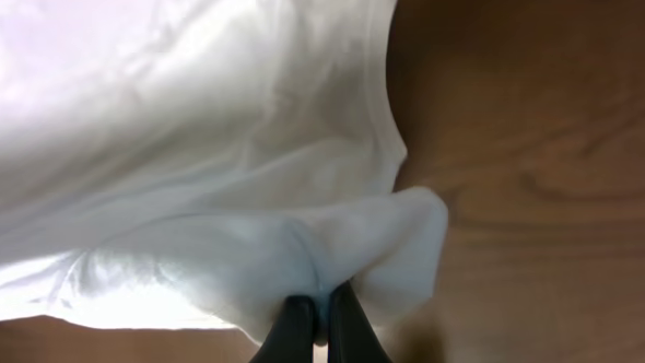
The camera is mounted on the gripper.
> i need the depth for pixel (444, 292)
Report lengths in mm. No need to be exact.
I'd estimate 329 mm.
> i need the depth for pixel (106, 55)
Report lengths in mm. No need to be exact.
I'd estimate 378 mm.
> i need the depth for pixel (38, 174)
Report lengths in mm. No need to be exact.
I'd estimate 400 mm.
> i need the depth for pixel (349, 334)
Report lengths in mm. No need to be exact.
I'd estimate 65 mm.
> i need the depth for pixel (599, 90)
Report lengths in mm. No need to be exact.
I'd estimate 299 mm.
